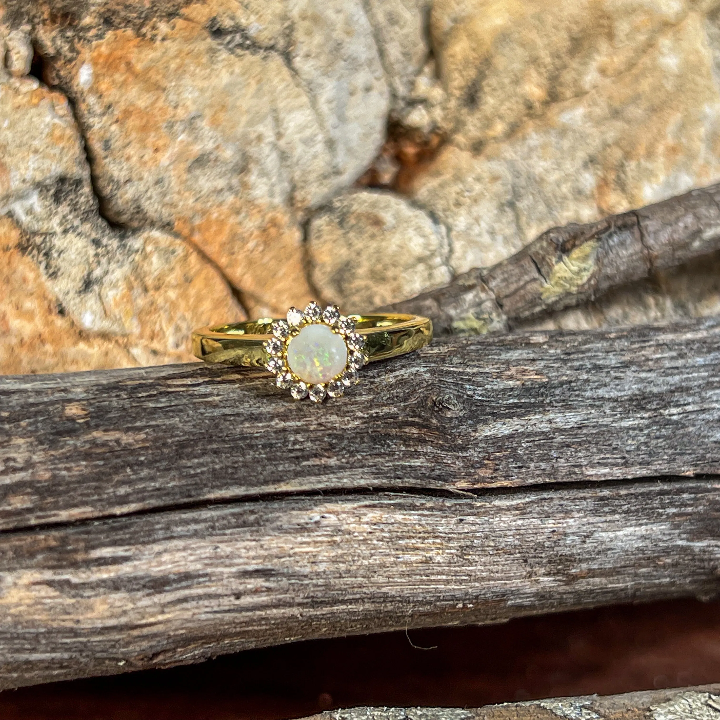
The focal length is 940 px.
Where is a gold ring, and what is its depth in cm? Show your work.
Position in the image: (313, 347)
Opposite edges: (194, 353), (430, 340)
Size in the image = sqrt((430 - 194)^2 + (353 - 340)^2) = 236 px
Actual size ≈ 2.0 cm
Depth = focal length * actual size / size in the image = 940 * 2.0 / 236 = 8.0 cm
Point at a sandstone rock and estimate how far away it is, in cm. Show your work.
Position in the image: (376, 251)
Opposite edges: (308, 248), (446, 254)
Size in the image = sqrt((446 - 308)^2 + (254 - 248)^2) = 138 px
Actual size ≈ 1.5 cm
Depth = focal length * actual size / size in the image = 940 * 1.5 / 138 = 10.2 cm
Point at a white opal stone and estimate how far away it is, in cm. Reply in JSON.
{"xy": [317, 354], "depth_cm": 7.6}
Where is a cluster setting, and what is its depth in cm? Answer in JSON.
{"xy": [315, 353], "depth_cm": 7.7}
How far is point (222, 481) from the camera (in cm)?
7.2
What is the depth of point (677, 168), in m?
0.104
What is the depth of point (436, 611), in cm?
7.4
